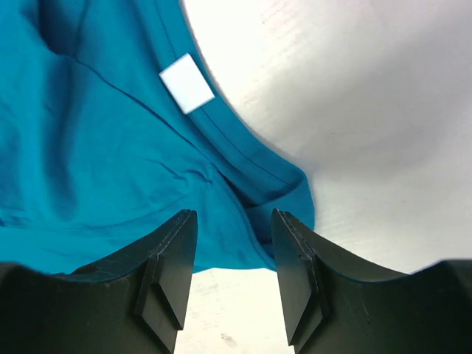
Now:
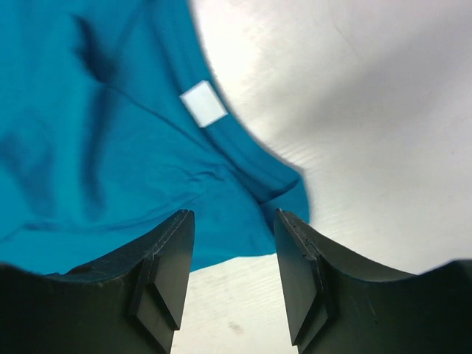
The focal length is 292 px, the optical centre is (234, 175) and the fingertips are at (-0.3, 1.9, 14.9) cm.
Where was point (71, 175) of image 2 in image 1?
[36, 165]
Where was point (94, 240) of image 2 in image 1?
[69, 239]
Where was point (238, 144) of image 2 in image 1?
[230, 136]
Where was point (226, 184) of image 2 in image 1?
[214, 185]
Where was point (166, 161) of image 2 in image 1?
[145, 154]
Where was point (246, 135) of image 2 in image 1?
[242, 125]
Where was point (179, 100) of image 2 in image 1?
[158, 80]
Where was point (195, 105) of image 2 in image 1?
[177, 85]
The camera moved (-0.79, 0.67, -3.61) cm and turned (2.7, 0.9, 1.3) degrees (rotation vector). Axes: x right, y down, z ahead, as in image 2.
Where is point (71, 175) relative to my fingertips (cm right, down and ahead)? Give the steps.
Same point in image 1: (36, 165)
Lens distortion: small
Corrected for the turn = (36, 165) rotated by (-2.7, -0.9, -1.3) degrees = (29, 183)
Parallax in x = 29 - 71 = -42 px
Pixels from centre = 29 - 234 = -205 px
Depth = (focal length * move right - pixels from centre * move ahead) / parallax = (292 * (-0.79) - (-205) * (-3.61)) / (-42) = (-230.68 - 740.05) / (-42) = -970.73 / (-42) = 23.1 cm
Right of the camera = (x - centre x) * depth / focal length = (71 - 234) * 23.1 / 292 = -12.9 cm
Down from the camera = (y - centre y) * depth / focal length = (175 - 175) * 23.1 / 292 = 0.0 cm
Offset = (right, down, depth) - fingertips = (-12.9, 0.0, 23.1) - (-0.3, 1.9, 14.9) = (-12.6, -1.9, 8.2) cm
Between the fingers? no
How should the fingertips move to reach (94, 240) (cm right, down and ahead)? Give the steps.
Same point in image 1: (69, 239)
Lens distortion: small
Corrected for the turn = (69, 239) rotated by (-2.7, -0.9, -1.3) degrees = (63, 258)
Parallax in x = 63 - 94 = -31 px
Pixels from centre = 63 - 234 = -171 px
Depth = (focal length * move right - pixels from centre * move ahead) / parallax = (292 * (-0.79) - (-171) * (-3.61)) / (-31) = (-230.68 - 617.31) / (-31) = -847.99 / (-31) = 27.4 cm
Right of the camera: about -13.3 cm
Down from the camera: about 6.2 cm
Offset = (right, down, depth) - fingertips = (-13.3, 6.2, 27.4) - (-0.3, 1.9, 14.9) = (-13.0, 4.3, 12.5) cm
Between the fingers? no
